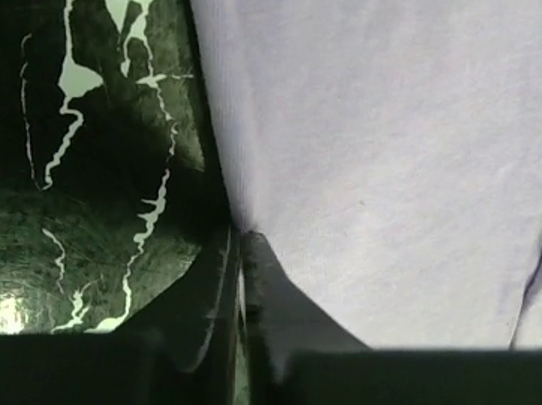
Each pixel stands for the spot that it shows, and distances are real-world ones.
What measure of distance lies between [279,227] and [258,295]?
0.057 meters

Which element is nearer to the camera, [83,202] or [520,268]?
[83,202]

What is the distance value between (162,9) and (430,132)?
0.088 metres

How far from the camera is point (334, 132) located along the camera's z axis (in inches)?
5.85

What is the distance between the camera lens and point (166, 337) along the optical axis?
8.3 centimetres

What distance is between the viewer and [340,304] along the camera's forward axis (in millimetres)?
189

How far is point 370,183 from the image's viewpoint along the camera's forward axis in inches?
6.49

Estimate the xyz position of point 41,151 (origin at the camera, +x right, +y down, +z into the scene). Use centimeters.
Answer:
(-4.6, -1.0, 11.4)

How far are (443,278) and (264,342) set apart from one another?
0.146 metres

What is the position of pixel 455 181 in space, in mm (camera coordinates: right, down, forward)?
(58, -7, 184)

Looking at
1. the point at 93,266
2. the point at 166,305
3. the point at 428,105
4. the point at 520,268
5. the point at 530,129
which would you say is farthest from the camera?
the point at 520,268

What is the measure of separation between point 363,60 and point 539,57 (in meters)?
0.065

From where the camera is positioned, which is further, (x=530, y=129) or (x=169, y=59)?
(x=530, y=129)

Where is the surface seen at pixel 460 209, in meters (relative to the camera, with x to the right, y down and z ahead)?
(0.062, 0.002, 0.193)

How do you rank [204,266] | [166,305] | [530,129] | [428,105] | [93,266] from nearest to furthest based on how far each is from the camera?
[166,305], [204,266], [93,266], [428,105], [530,129]

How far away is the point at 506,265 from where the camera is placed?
0.227 meters

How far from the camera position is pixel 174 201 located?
0.137 metres

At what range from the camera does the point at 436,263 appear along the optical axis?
0.203m

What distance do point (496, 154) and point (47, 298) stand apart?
0.455 ft

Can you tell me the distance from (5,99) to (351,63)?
0.078 meters

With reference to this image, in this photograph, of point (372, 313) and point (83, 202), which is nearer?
point (83, 202)

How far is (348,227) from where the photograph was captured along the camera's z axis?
171 mm

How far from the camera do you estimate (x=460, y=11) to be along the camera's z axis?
147mm
